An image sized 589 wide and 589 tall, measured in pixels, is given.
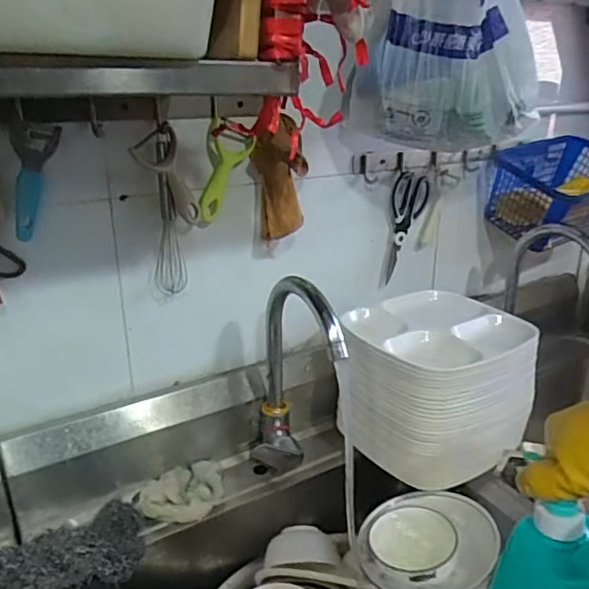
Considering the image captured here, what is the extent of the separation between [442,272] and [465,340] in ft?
1.250

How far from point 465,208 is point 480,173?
2.89 inches

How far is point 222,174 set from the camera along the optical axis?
750 mm

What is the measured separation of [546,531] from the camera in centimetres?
41.9

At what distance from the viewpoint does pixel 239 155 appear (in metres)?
0.752

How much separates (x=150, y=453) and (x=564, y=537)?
0.547m

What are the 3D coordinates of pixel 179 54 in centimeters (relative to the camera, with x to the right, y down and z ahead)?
(-8.2, -17.1, 39.0)

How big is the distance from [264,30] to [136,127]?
283 mm

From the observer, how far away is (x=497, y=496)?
0.766 m

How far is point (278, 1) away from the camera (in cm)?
41.8

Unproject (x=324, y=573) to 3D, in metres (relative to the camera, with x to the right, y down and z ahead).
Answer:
(0.039, 0.371, 0.731)

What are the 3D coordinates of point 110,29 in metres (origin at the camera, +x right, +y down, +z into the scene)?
(-0.119, -0.172, 0.356)

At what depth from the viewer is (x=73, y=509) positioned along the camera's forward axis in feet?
2.417

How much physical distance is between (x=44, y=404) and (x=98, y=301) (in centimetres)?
14.9

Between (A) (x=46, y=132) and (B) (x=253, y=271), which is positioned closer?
(A) (x=46, y=132)

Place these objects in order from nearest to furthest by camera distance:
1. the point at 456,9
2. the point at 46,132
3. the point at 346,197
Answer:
1. the point at 46,132
2. the point at 456,9
3. the point at 346,197

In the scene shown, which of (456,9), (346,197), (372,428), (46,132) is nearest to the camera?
(46,132)

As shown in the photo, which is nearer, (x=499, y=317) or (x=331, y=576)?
(x=331, y=576)

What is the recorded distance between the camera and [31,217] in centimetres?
63.5

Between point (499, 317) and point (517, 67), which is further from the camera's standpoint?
point (499, 317)

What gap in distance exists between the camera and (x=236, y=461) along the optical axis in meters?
0.834

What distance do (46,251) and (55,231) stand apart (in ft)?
0.085

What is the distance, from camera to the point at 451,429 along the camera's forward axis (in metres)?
0.734
